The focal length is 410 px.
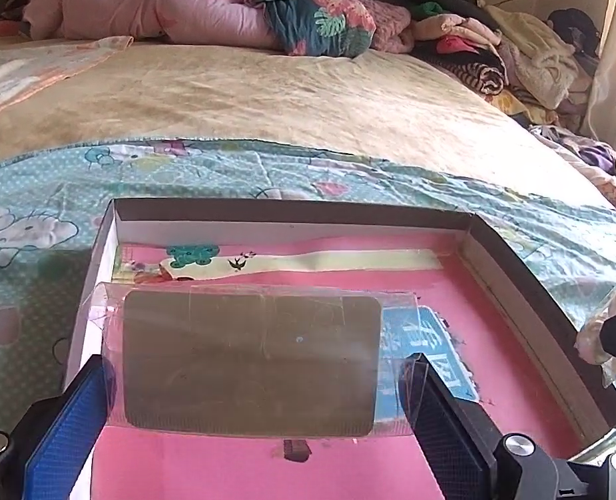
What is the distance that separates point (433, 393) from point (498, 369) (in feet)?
0.59

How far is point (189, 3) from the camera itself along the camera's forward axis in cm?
93.3

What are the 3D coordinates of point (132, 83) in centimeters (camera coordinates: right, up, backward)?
(-28.8, 28.5, -60.8)

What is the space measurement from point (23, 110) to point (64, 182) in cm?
25.8

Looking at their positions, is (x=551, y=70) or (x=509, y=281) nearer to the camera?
(x=509, y=281)

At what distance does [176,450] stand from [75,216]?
8.34 inches

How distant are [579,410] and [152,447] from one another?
262 mm

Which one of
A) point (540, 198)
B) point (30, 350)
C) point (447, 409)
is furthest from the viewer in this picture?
point (540, 198)

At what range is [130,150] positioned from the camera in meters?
0.38

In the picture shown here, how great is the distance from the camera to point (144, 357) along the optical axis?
3.84 inches

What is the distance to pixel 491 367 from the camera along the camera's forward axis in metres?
0.25

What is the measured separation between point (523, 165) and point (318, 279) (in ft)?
1.78

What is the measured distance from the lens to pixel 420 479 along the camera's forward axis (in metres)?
0.18

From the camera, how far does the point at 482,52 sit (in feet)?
4.66

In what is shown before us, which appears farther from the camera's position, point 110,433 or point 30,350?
point 30,350

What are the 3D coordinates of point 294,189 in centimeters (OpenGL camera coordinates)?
(-1.3, 5.7, -38.5)

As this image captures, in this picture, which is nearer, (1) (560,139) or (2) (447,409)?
(2) (447,409)

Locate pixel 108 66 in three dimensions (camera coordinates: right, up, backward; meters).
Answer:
(-0.393, 0.378, -0.704)

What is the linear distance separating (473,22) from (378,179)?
1427 mm

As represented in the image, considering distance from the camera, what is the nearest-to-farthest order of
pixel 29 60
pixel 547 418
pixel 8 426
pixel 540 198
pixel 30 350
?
pixel 8 426 < pixel 30 350 < pixel 547 418 < pixel 540 198 < pixel 29 60

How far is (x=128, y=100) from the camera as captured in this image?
52.3 centimetres

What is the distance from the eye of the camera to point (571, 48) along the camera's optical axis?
1.52 meters

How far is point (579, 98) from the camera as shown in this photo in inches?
57.54
